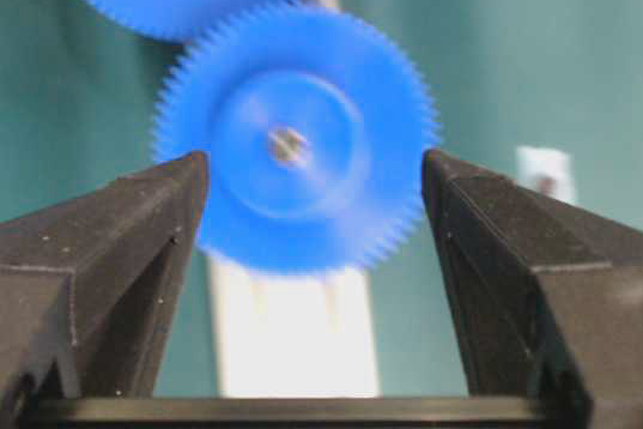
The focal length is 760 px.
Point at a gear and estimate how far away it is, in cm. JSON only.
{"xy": [309, 112], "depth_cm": 24.8}
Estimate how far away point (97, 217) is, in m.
0.110
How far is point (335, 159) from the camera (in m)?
0.248
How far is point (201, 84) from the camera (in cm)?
25.8
